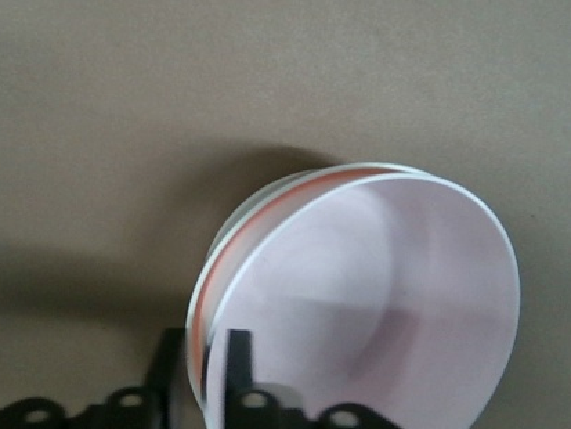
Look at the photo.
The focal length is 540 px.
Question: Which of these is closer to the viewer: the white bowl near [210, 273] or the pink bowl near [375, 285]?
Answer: white bowl

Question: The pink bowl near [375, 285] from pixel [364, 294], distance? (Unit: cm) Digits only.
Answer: 0.6

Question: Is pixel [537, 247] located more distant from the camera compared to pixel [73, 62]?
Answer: yes

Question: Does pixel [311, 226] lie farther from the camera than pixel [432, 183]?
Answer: yes

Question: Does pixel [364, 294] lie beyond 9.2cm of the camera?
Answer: yes

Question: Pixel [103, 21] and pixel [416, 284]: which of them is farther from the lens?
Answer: pixel [416, 284]

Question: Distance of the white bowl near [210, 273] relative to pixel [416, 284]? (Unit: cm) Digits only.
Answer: 9.4

